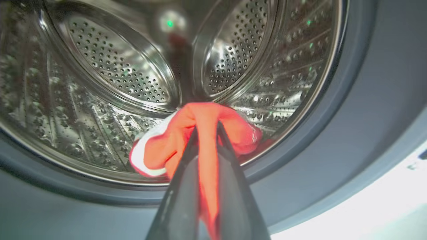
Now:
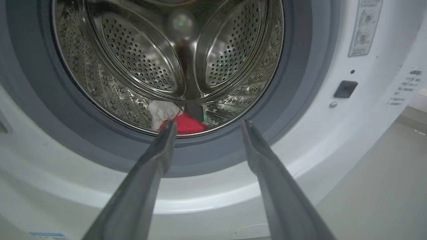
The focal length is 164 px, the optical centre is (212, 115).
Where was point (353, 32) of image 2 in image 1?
out of view
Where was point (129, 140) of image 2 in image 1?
[108, 209]
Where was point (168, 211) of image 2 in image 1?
out of view
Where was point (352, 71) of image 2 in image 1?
out of view
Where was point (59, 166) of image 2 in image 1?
out of view
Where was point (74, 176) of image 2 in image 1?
out of view
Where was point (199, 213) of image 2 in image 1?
out of view
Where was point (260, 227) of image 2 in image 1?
out of view
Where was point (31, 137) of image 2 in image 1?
out of view
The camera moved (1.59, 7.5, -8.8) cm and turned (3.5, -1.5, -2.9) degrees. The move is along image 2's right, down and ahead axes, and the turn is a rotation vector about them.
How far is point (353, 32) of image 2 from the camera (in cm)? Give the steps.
Match in image 1: out of view, so can't triangulate
Depth by eye ≈ 15.7 cm
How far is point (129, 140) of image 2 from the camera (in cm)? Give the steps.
Match in image 1: (108, 209)
Lens distortion: small
With the camera's turn undone = (108, 209) rotated by (-3.5, 1.5, 2.9) degrees = (105, 216)
Parallax in y = 216 - 140 = 76 px
Pixels from centre = 216 - 115 = 101 px
Depth = (focal length * move down - pixels from centre * move ahead) / parallax = (164 * 7.5 - 101 * (-8.8)) / 76 = (1230 - (-888.8)) / 76 = 2118.8 / 76 = 27.9 cm
